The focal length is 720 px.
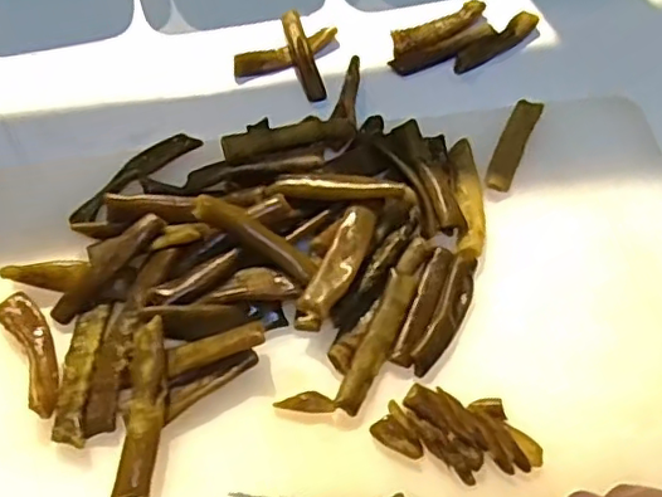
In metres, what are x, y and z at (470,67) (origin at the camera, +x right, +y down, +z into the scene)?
(0.106, -0.139, 0.550)

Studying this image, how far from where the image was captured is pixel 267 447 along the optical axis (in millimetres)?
389

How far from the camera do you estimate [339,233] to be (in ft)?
1.41

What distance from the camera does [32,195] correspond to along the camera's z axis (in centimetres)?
48.6

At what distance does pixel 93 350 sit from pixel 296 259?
0.413 feet

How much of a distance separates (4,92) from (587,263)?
0.43 m

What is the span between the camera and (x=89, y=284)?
0.42m

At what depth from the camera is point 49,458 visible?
0.39 meters

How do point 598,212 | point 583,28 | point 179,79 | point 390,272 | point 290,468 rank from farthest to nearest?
point 583,28 → point 179,79 → point 598,212 → point 390,272 → point 290,468

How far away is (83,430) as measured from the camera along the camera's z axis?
0.38 m

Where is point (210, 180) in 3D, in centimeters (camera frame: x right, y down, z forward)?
(-7.7, -4.3, 45.9)

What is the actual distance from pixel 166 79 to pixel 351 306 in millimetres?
246

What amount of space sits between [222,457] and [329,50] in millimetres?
321

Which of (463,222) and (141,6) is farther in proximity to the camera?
(141,6)

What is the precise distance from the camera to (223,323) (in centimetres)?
41.2

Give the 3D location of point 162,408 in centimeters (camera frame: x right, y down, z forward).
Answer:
(-9.0, 8.6, 38.7)

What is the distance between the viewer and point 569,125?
50.4 cm

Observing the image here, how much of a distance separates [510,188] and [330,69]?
0.17 meters

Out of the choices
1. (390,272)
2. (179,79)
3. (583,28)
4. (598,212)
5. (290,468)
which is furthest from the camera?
(583,28)

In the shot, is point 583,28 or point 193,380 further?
point 583,28

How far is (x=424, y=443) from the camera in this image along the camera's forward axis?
390 mm

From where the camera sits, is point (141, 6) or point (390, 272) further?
point (141, 6)

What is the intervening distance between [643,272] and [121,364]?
32.7cm
